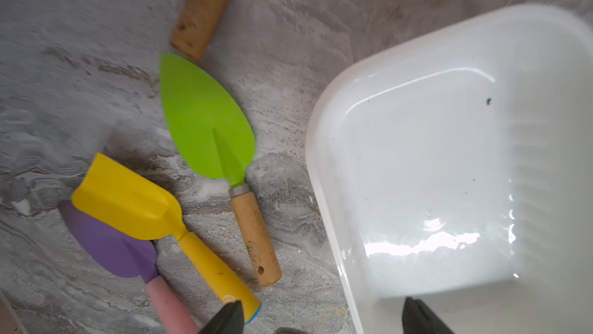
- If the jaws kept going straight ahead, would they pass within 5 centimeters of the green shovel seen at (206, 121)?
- No
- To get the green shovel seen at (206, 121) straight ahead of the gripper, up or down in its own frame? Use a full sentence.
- In the tool frame, pointing straight at the green shovel seen at (206, 121) requires the gripper to move up.
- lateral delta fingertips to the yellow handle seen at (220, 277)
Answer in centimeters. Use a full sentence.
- Measured sideways from the fingers, the position of the yellow handle seen at (220, 277) is 10 centimeters left.
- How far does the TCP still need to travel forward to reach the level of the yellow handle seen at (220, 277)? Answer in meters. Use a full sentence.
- Along where the gripper points, the separation between its tips and the yellow handle seen at (220, 277) is 0.10 meters.
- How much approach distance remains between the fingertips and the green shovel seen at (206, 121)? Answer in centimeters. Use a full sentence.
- Counting only the direction the gripper points, the green shovel seen at (206, 121) is ahead of the jaw tips by 13 centimeters.
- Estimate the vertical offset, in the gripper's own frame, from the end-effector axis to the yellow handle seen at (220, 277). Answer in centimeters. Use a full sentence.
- The TCP, moving up or down in the gripper frame to center on the yellow handle seen at (220, 277), needs to go 9 centimeters down.
